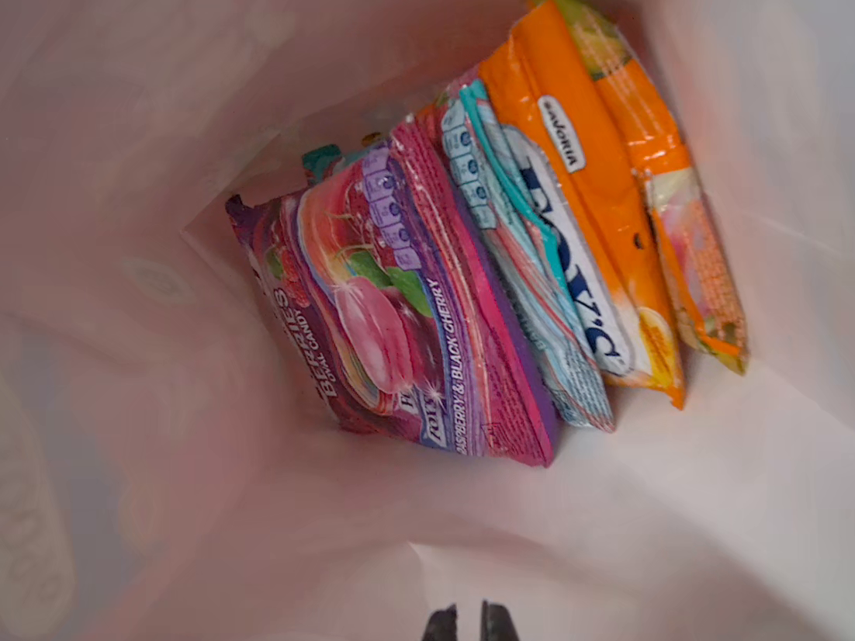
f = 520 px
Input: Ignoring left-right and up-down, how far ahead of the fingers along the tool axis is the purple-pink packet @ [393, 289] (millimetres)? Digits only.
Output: 124
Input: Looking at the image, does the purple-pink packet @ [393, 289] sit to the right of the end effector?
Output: no
